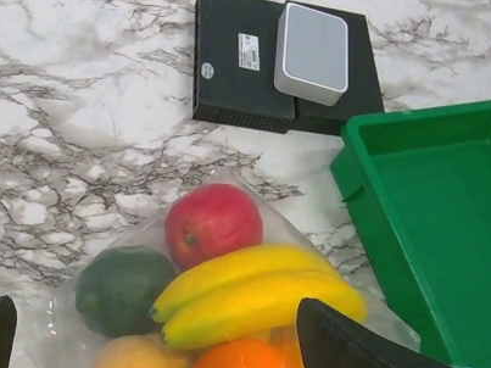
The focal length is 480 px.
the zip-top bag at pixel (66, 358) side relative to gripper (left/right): Left
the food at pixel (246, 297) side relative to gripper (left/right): Right
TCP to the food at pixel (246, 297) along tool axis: 79 millimeters
